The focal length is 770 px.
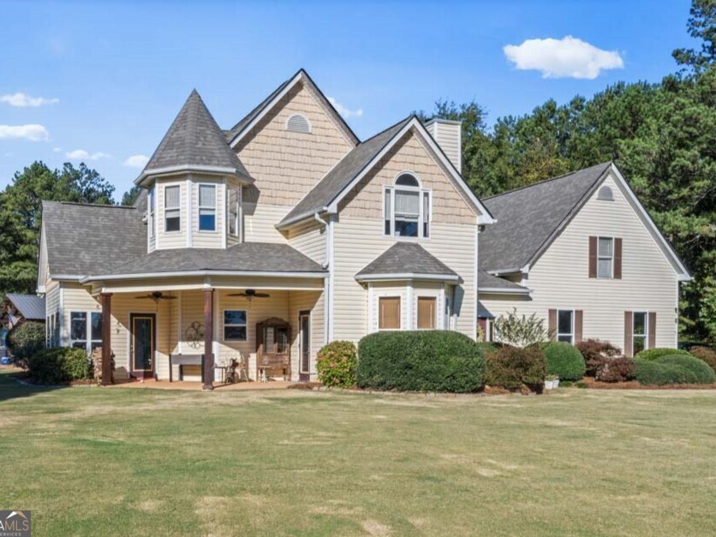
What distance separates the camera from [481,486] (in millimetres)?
9438

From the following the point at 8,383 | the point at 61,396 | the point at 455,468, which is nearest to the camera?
the point at 455,468

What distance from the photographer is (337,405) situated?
18248 mm

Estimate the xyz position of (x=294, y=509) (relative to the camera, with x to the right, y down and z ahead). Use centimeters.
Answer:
(-67, 253, 815)

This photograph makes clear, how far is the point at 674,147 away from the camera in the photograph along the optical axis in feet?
120

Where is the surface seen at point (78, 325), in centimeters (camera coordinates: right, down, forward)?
(-977, 200, 2699)

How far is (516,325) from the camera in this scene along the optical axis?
25.9m

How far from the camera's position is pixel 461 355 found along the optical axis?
21.2 m

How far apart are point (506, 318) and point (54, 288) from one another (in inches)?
662

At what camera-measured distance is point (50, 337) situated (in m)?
29.3

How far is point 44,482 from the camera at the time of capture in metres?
9.11

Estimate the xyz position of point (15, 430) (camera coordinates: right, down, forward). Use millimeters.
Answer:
(-5966, 2822, 13467)

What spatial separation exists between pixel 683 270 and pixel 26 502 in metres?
29.4

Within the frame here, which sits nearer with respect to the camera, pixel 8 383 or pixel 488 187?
pixel 8 383

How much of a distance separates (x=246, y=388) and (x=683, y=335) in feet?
80.7

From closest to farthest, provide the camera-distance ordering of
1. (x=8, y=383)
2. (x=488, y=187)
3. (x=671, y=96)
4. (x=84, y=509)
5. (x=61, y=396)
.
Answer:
(x=84, y=509)
(x=61, y=396)
(x=8, y=383)
(x=671, y=96)
(x=488, y=187)

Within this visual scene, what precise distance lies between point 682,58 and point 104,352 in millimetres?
31405

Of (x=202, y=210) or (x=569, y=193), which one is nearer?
(x=202, y=210)

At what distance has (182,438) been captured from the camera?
12765 millimetres

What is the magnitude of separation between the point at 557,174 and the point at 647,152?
16.8 meters

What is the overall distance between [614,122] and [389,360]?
38.3 metres

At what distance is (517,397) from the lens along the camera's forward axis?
69.2 feet

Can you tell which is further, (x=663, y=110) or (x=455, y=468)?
(x=663, y=110)
